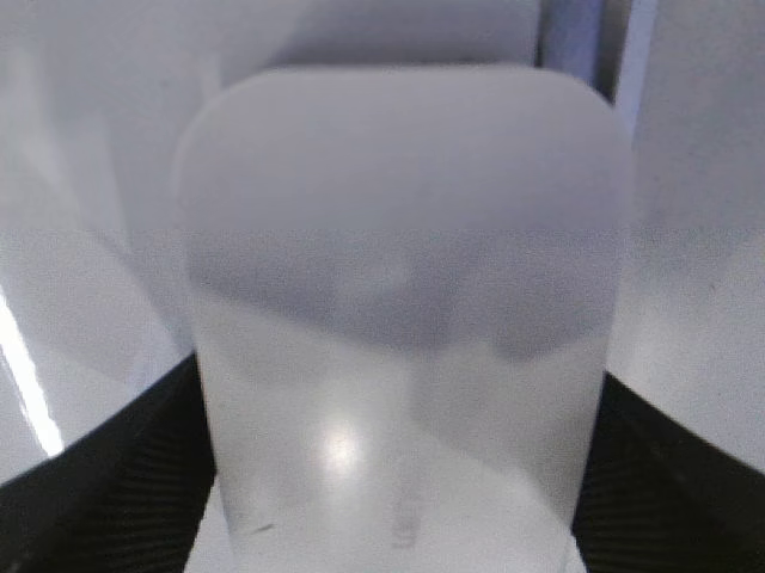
What's the lateral misalignment of the eraser @ (401, 300) relative to the jaws?
Right: 0.3 centimeters.

For the tool to point directly at the eraser @ (401, 300), does it move up or down in the camera picture?
Up.

